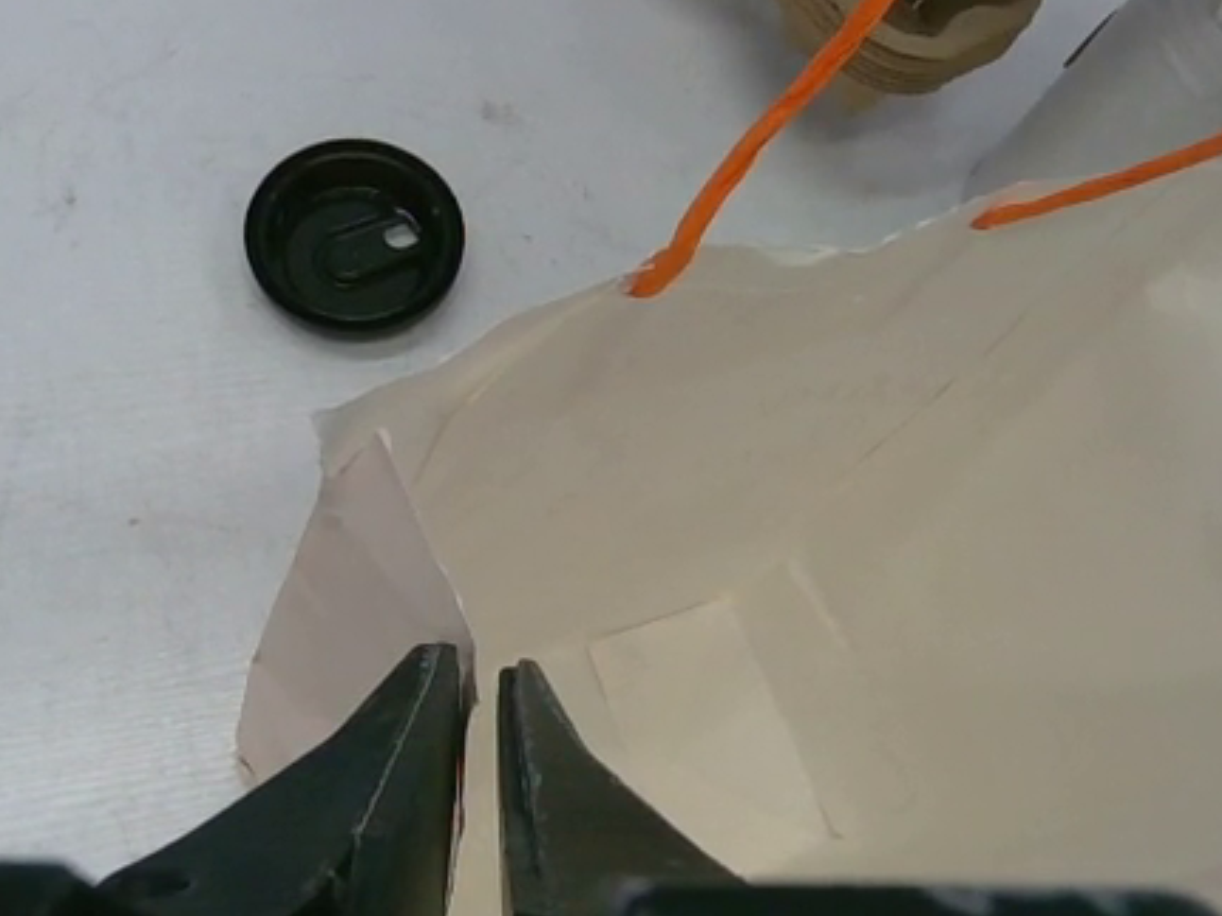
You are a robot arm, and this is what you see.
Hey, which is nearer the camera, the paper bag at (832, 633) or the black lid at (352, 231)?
paper bag
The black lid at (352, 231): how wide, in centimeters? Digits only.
9.0
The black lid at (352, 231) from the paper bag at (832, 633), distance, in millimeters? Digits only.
259
